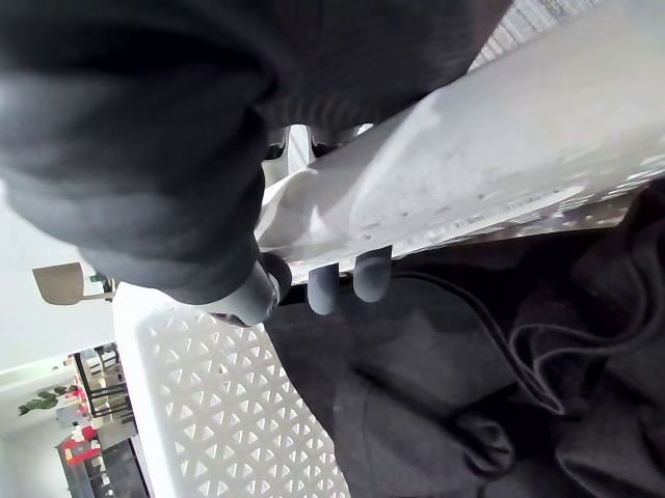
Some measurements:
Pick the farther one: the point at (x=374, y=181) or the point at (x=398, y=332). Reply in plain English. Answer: The point at (x=398, y=332), it's more distant.
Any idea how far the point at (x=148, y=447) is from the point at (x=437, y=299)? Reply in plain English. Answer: About 181 mm.
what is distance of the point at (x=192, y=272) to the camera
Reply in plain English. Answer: About 64 mm from the camera.
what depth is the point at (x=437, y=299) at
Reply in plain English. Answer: It's about 198 mm away.
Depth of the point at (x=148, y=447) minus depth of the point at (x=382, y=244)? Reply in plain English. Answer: Around 46 mm deeper.
